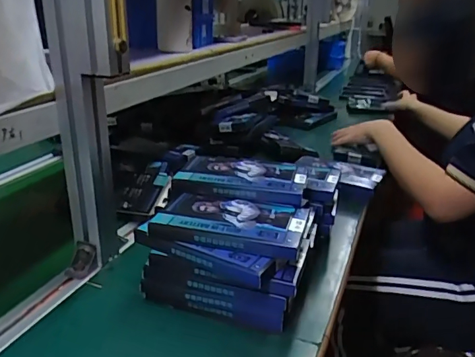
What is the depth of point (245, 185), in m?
0.58
